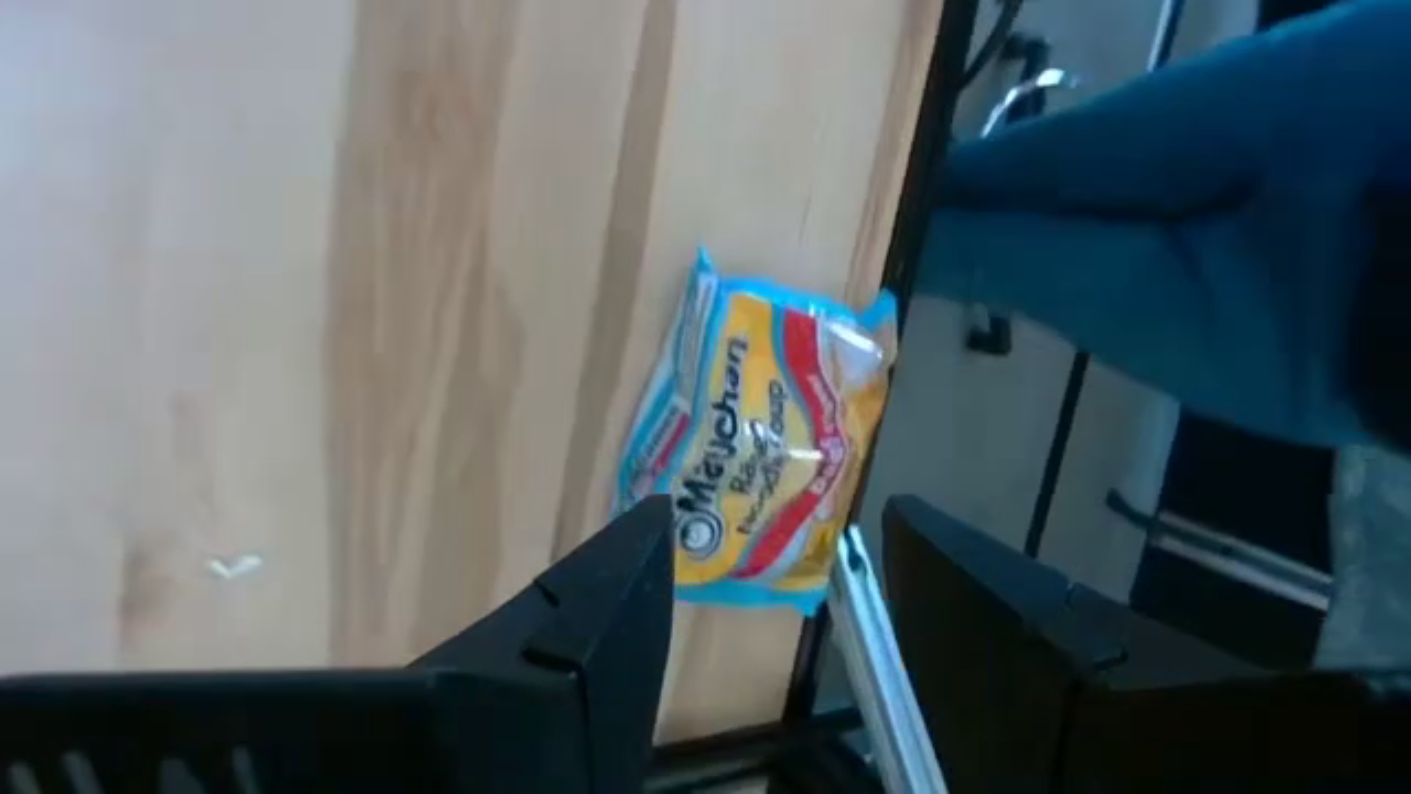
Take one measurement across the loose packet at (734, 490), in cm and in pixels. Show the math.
Real size ~ 13.2 cm
Endpoints: (700, 602), (796, 290)
Size in the image = sqrt((796 - 700)**2 + (602 - 290)**2) = 326 px
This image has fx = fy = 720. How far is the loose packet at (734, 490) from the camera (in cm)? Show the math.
Depth = focal length * real size / size in the image = 720 * 13.2 / 326 = 29.2 cm
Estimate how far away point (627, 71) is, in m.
0.26
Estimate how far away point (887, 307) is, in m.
0.33
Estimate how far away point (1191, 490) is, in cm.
196.8
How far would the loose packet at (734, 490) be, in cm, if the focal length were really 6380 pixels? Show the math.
Depth = focal length * real size / size in the image = 6380 * 13.2 / 326 = 258.3 cm
